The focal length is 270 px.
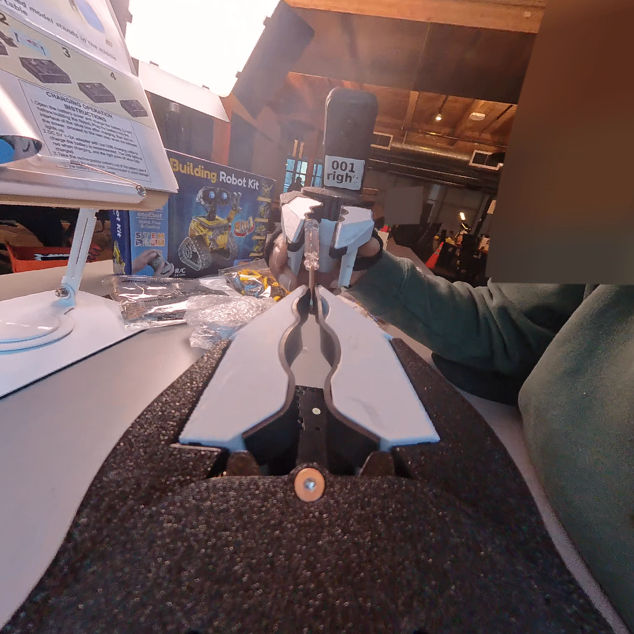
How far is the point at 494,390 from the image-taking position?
35.9 centimetres

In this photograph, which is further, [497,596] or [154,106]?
[154,106]

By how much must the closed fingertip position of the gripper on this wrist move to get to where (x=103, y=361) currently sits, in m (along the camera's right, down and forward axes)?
(-0.221, 0.060, 0.123)

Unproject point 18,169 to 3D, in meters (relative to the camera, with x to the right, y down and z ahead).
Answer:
(-0.227, -0.112, 0.202)

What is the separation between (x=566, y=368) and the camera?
0.25m

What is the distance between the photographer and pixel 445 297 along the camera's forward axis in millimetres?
352

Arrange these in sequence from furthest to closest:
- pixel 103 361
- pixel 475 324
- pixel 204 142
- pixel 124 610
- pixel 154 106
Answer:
pixel 204 142
pixel 154 106
pixel 475 324
pixel 103 361
pixel 124 610

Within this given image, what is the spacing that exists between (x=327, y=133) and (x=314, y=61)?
4702mm

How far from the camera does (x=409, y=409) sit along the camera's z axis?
0.07 metres

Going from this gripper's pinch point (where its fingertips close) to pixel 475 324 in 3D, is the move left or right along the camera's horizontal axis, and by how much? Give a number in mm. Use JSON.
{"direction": "right", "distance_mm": 213}

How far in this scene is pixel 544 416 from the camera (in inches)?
10.00

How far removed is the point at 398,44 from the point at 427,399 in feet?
15.42

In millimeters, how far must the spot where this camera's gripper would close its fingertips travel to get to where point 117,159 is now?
298

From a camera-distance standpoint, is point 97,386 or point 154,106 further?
point 154,106

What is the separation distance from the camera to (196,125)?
58.8 cm

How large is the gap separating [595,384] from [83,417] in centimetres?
41.7

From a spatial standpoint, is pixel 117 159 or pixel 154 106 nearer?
pixel 117 159

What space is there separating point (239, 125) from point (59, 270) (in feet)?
1.68

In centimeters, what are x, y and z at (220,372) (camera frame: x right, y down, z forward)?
(-3.0, 1.7, 8.3)

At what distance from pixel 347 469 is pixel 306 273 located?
0.16 m

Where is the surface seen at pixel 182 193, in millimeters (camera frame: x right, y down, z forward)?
(-238, -219, 472)

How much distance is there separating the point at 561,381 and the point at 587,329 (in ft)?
0.17

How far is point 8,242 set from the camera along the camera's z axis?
1.56 metres

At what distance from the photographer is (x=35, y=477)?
0.17 m

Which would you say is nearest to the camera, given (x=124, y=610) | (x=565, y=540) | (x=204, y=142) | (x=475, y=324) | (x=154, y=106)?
(x=124, y=610)

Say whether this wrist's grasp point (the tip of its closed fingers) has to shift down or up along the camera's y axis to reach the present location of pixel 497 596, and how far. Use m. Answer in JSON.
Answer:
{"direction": "down", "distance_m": 0.056}

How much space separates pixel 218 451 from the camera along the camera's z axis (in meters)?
0.06
